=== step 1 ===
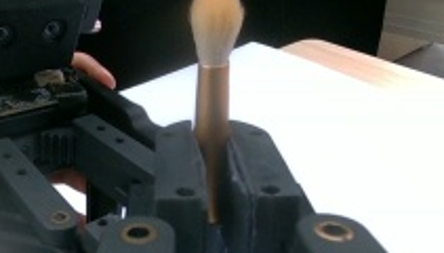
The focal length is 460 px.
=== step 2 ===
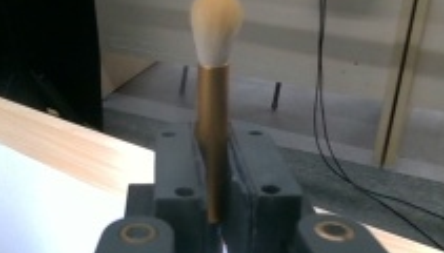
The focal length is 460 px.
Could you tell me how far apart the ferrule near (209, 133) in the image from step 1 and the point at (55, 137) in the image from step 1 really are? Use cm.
About 9.1 centimeters apart.
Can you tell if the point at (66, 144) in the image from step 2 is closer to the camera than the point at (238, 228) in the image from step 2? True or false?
False
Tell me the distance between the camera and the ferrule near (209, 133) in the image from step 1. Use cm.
9.5 centimeters, roughly.
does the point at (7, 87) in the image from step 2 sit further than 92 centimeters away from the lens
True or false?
True
